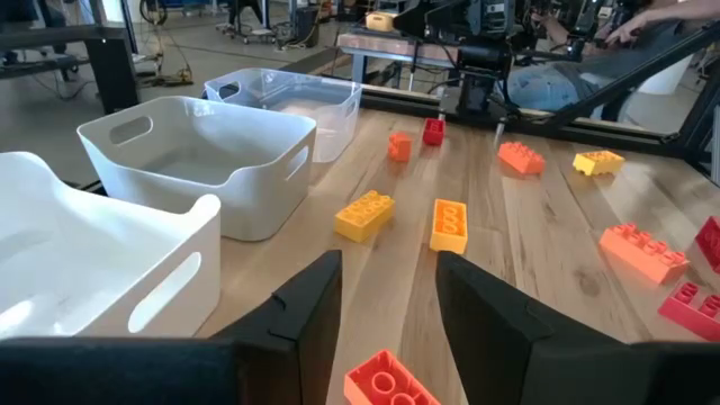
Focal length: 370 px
Depth aside, aligning with the red block near (x=691, y=311) needs a move of 0.243 meters to the right and 0.116 meters down.
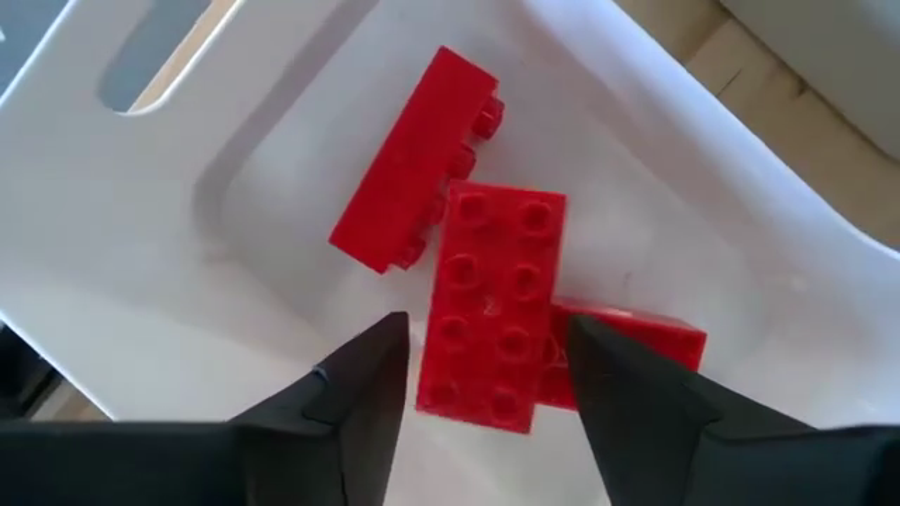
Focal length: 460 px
Depth aside, aligning with the red block near (x=452, y=113) needs a move of 0.011 meters to the left and 0.050 meters up.
